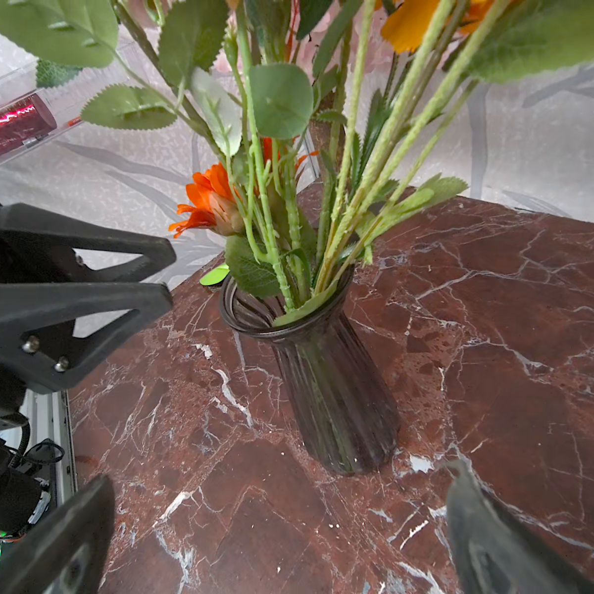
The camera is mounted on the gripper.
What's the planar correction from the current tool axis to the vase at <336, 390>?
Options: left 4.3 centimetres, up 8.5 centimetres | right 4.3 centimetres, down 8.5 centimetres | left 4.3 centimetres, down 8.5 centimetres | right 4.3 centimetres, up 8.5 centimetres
right 4.3 centimetres, down 8.5 centimetres
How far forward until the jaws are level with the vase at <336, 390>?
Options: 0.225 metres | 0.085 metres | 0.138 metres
0.138 metres
